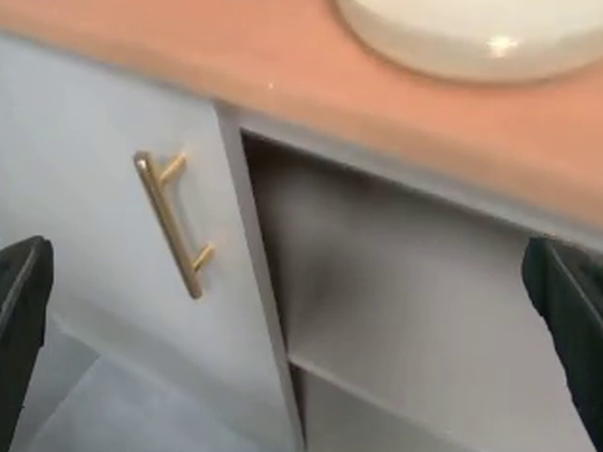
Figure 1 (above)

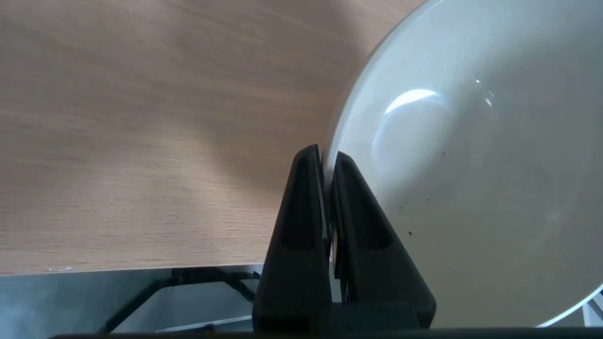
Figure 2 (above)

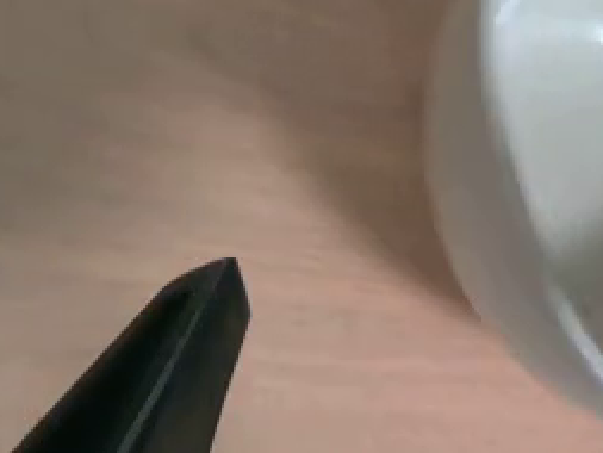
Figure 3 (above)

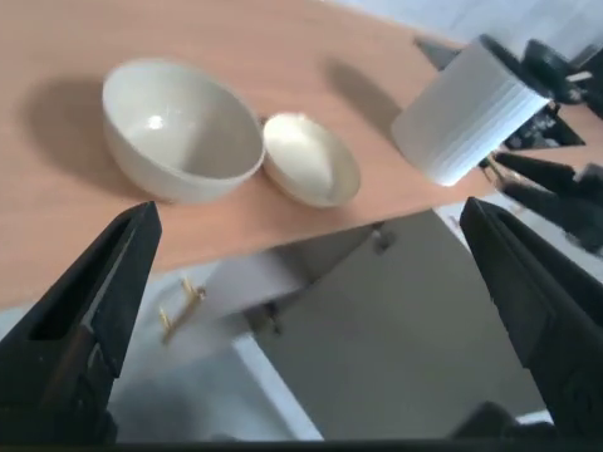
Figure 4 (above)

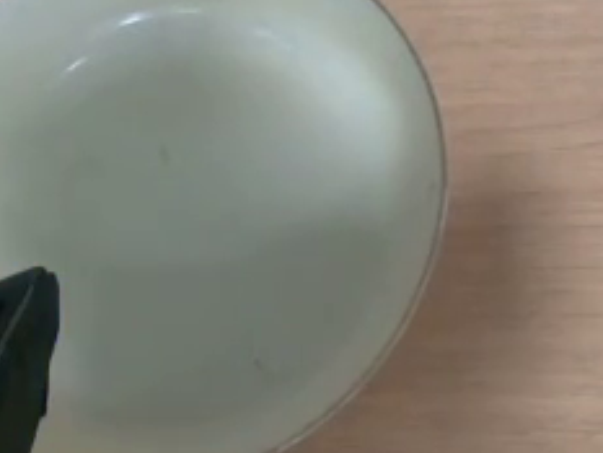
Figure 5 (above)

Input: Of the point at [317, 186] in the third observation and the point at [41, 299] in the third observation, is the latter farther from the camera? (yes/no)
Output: No
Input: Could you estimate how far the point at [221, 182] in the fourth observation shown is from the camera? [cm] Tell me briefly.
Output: That's 31.6 centimeters.
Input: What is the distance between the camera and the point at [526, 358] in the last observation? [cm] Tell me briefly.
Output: Maybe 20.1 centimeters.
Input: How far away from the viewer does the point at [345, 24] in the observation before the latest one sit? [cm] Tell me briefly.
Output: That's 93.6 centimeters.
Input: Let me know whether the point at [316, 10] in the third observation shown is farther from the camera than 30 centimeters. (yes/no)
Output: No
